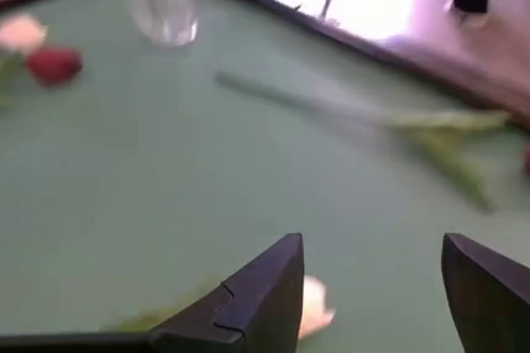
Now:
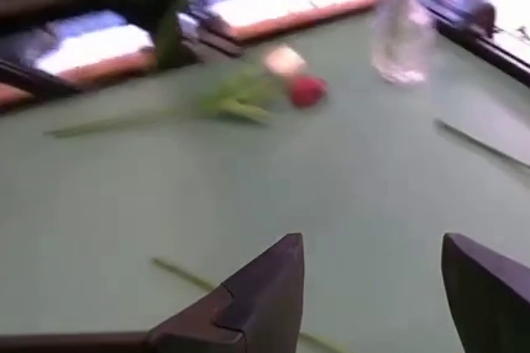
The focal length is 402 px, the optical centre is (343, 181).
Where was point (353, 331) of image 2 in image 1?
[135, 316]
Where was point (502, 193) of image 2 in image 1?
[286, 134]
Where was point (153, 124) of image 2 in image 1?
out of view
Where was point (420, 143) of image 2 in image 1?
[200, 101]
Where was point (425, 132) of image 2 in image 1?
[207, 89]
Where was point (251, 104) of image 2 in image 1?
out of view
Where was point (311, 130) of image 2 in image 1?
[70, 108]
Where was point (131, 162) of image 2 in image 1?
out of view
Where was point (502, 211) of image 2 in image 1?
[287, 151]
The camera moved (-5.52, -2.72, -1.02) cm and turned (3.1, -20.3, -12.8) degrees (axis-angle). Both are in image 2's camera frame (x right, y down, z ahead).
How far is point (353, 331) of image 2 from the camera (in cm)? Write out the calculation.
Match in image 1: (135, 316)
Lens distortion: small
Without the rotation = (135, 316) rotated by (-3.1, 20.3, 12.8) degrees = (267, 293)
Shift in x = 267 - 353 = -86 px
Pixels from centre = 267 - 343 = -76 px
Depth = (focal length * move right - pixels from centre * move ahead) / shift = (402 * (-5.52) - (-76) * (-1.02)) / (-86) = (-2219.04 - 77.52) / (-86) = -2296.56 / (-86) = 26.7 cm
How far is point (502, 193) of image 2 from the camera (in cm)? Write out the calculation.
Match in image 1: (286, 134)
Lens distortion: small
Without the rotation = (286, 134) rotated by (-3.1, 20.3, 12.8) degrees = (439, 160)
Shift in x = 439 - 502 = -63 px
Pixels from centre = 439 - 343 = 96 px
Depth = (focal length * move right - pixels from centre * move ahead) / shift = (402 * (-5.52) - 96 * (-1.02)) / (-63) = (-2219.04 - (-97.92)) / (-63) = -2121.12 / (-63) = 33.7 cm
